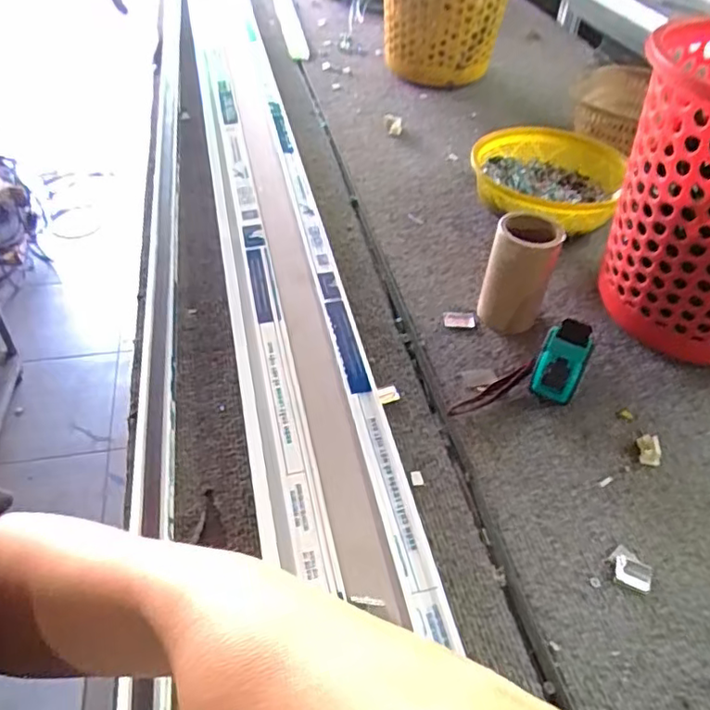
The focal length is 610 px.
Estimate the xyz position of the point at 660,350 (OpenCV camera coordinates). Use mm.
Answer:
(297, -4, 588)

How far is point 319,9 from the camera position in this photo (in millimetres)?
1385

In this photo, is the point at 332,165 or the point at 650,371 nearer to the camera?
the point at 650,371

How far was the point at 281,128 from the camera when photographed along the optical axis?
0.865 metres

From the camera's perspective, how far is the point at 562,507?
1.508 feet

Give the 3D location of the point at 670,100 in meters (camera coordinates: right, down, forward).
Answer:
(0.245, -0.198, 0.470)

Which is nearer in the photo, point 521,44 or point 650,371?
point 650,371

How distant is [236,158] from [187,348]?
346 mm

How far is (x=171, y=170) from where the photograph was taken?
31.00 inches

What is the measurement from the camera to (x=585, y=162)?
80.6cm

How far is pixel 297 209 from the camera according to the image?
0.707 meters

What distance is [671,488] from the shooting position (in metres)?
0.479

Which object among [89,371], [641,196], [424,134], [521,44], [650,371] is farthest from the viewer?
[89,371]

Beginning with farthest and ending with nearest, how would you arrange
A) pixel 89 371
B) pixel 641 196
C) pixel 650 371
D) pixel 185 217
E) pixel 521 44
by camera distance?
pixel 89 371 > pixel 521 44 > pixel 185 217 > pixel 650 371 > pixel 641 196

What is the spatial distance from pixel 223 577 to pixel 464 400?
0.373 m

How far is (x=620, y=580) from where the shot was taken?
0.416m

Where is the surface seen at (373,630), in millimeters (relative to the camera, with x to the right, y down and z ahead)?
(5, 71, 157)

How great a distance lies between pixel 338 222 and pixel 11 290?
231.4cm

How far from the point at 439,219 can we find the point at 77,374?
1.755 meters

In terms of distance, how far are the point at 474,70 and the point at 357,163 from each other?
0.386m

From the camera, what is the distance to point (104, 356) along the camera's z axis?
2.207m

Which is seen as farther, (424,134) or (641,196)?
(424,134)

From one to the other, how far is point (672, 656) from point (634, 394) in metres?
0.236
